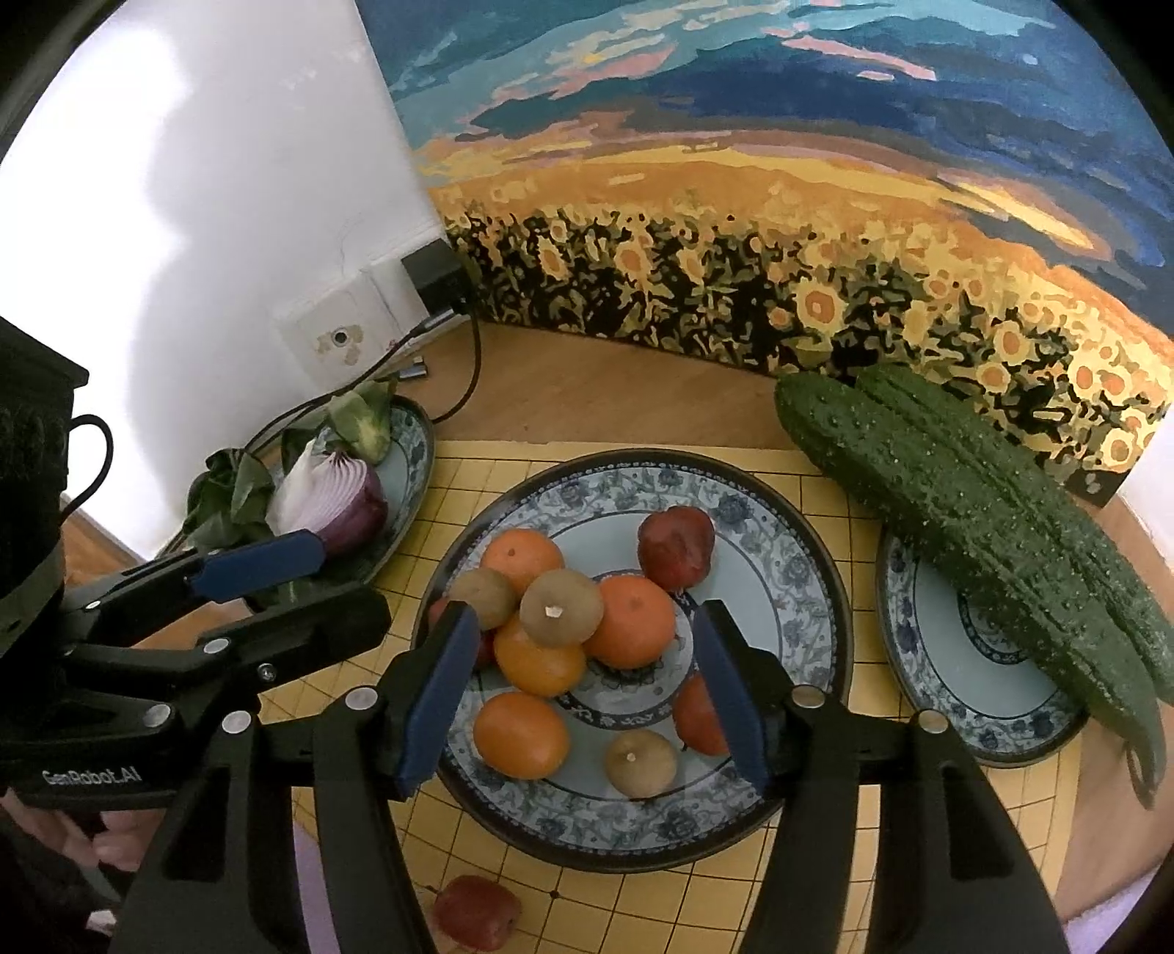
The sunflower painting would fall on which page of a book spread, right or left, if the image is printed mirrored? Left.
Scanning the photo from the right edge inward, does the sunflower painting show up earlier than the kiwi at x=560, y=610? Yes.
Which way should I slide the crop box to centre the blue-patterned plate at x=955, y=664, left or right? Right.
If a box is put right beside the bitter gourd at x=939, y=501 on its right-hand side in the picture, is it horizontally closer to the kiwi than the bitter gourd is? No.
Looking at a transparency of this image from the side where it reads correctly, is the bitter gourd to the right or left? Right.
